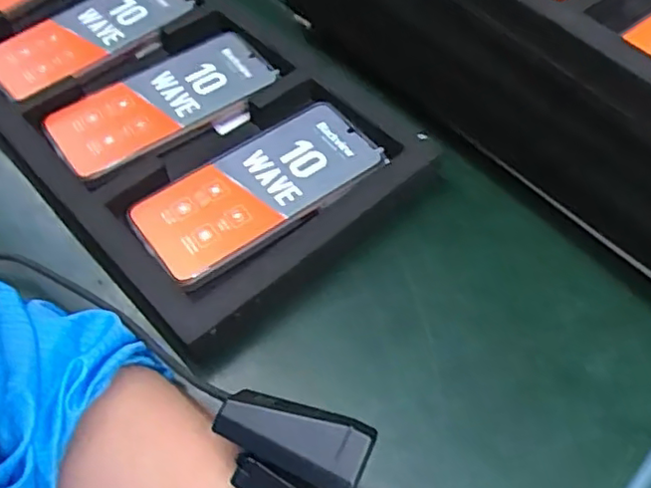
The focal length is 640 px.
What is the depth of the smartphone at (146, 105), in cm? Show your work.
Opposite edges: (59, 152), (259, 54)
True size across the line of sight ≈ 17.2 cm
Size in the image = √((259 − 59)² + (152 − 54)²) = 223 px
Depth = focal length × true size ÷ size in the image = 640 × 17.2 ÷ 223 = 49.4 cm
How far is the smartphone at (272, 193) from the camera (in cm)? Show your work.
Opposite edges: (151, 251), (359, 131)
True size across the line of sight ≈ 16.7 cm
Size in the image = √((359 − 151)² + (251 − 131)²) = 240 px
Depth = focal length × true size ÷ size in the image = 640 × 16.7 ÷ 240 = 44.5 cm
